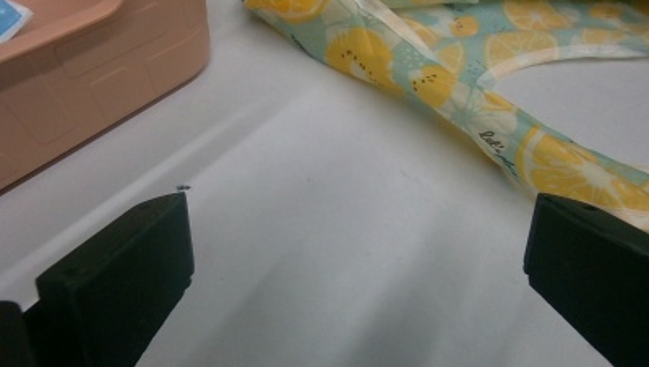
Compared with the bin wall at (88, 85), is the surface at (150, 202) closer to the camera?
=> yes
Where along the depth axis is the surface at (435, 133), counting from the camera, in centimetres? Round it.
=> roughly 17 centimetres
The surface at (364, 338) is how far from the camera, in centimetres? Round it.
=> roughly 12 centimetres
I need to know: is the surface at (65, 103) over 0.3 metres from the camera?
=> no
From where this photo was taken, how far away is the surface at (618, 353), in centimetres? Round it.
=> roughly 7 centimetres
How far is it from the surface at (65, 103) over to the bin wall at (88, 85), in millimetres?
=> roughly 10 millimetres
